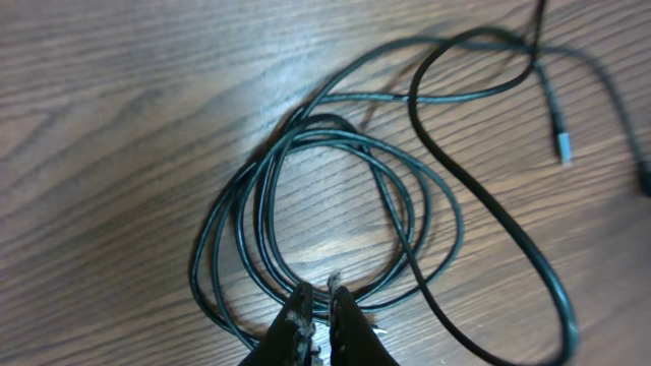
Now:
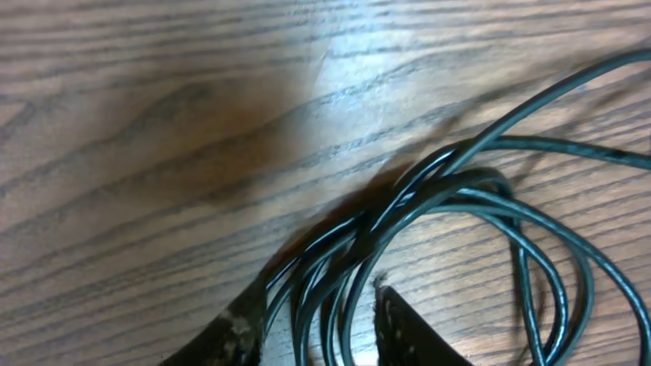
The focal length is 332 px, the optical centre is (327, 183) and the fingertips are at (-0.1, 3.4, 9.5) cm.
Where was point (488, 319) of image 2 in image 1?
[368, 220]
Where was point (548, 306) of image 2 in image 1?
[404, 208]
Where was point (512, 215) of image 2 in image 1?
[360, 143]
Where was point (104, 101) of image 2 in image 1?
[97, 106]
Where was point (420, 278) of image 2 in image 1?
[316, 196]
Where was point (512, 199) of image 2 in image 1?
[358, 134]
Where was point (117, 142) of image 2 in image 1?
[108, 130]
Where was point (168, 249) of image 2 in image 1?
[147, 195]
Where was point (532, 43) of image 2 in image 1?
[350, 42]
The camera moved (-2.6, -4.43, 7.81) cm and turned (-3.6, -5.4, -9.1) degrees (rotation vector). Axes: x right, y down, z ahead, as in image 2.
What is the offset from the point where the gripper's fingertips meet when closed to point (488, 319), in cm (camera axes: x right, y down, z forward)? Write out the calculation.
Same point in image 1: (368, 220)
Lens distortion: small
With the camera's turn undone = (368, 220) rotated by (3.6, 5.4, 9.1) degrees = (395, 208)
Shift in y = 208 - 319 = -111 px
Pixels from centre = 208 - 183 = 25 px
Depth = (focal length × move down - pixels from centre × move ahead) / shift = (332 × (-4.43) - 25 × 7.81) / (-111) = (-1470.76 - 195.25) / (-111) = -1666.01 / (-111) = 15.0 cm
Right of the camera = (x - centre x) × depth / focal length = (488 - 327) × 15.0 / 332 = 7.3 cm
Down from the camera = (y - centre y) × depth / focal length = (319 - 183) × 15.0 / 332 = 6.1 cm
Offset = (right, down, depth) - fingertips = (7.3, 6.1, 15.0) - (-0.1, 3.4, 9.5) = (7.4, 2.7, 5.5) cm
If I closed now, would that point be between the fingertips? no
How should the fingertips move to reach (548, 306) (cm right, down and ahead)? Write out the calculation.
Same point in image 1: (404, 208)
Lens distortion: small
With the camera's turn undone = (404, 208) rotated by (3.6, 5.4, 9.1) degrees = (434, 202)
Shift in x = 434 - 548 = -114 px
Pixels from centre = 434 - 327 = 107 px
Depth = (focal length × move right - pixels from centre × move ahead) / shift = (332 × (-2.6) - 107 × 7.81) / (-114) = (-863.2 - 835.67) / (-114) = -1698.87 / (-114) = 14.9 cm
Right of the camera ≈ 10.1 cm
Down from the camera ≈ 5.6 cm
Offset = (right, down, depth) - fingertips = (10.1, 5.6, 14.9) - (-0.1, 3.4, 9.5) = (10.2, 2.2, 5.4) cm
If I closed now, would that point be between the fingertips? no
